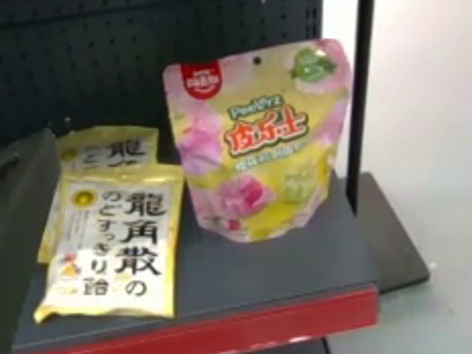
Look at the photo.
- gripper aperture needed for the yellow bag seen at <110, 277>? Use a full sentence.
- The real-world width of the yellow bag seen at <110, 277> is close to 11.9 cm.
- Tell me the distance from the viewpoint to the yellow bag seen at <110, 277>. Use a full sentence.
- From the viewpoint of this photo, the yellow bag seen at <110, 277> is 64.7 cm away.
